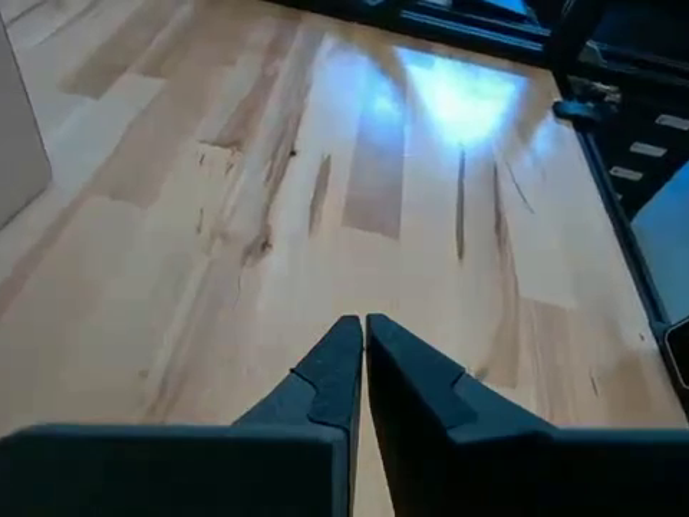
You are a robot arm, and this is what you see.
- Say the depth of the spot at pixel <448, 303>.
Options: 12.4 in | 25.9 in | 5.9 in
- 12.4 in
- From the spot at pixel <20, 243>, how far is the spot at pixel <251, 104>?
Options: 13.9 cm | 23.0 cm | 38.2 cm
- 23.0 cm
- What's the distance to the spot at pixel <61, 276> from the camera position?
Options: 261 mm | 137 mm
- 261 mm
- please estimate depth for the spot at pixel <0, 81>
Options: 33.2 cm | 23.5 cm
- 23.5 cm
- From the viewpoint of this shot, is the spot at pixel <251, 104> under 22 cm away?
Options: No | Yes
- No
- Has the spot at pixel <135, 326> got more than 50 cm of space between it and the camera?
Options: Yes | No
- No
